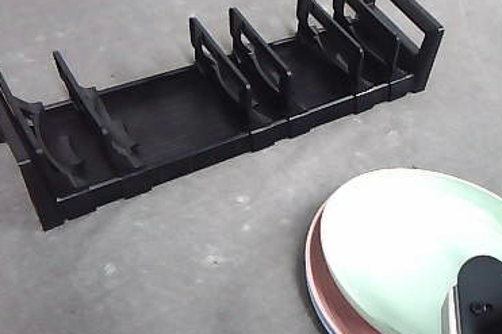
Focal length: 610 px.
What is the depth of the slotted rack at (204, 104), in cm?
55.9
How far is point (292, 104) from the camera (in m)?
0.578
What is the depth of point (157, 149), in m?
0.550
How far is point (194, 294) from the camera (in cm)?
47.4
